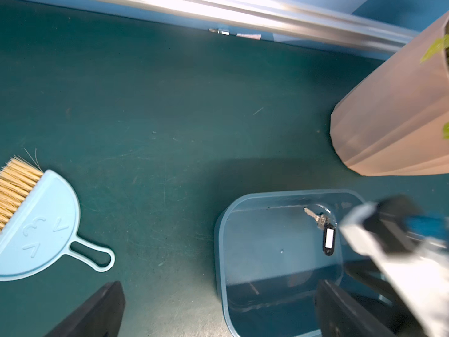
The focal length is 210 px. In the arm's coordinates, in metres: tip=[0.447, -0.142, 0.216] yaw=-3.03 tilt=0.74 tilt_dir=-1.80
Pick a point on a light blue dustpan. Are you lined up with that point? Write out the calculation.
Light blue dustpan: at (37, 236)
Going straight down, the gripper lands at: (176, 237)
Gap right in the image ≈ -0.157 m
Gap up in the image ≈ 0.007 m
Image right, in the arm's axes = (cos(yaw), sin(yaw)) = (cos(-3.03), sin(-3.03)) = (-0.994, -0.111)
Image up, in the arm's axes = (-sin(yaw), cos(yaw)) = (0.111, -0.994)
Move = gap right × image right + gap up × image up = -0.157 × (-0.994, -0.111) + 0.007 × (0.111, -0.994) = (0.157, 0.010) m
New position = tip + move = (0.447, -0.142) + (0.157, 0.010) = (0.604, -0.132) m
Length of the move = √(0.157² + 0.010²) = 0.157 m
Lined up (within 0.02 m)? 0.157 ≥ 0.02, so no
